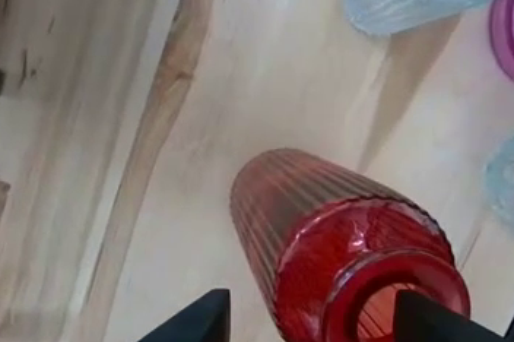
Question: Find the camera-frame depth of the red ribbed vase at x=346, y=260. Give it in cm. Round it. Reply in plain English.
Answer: Its depth is about 11 centimeters.

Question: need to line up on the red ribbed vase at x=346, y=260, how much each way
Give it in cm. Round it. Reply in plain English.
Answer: The move is 1 centimeter to the right and 1 centimeter up.

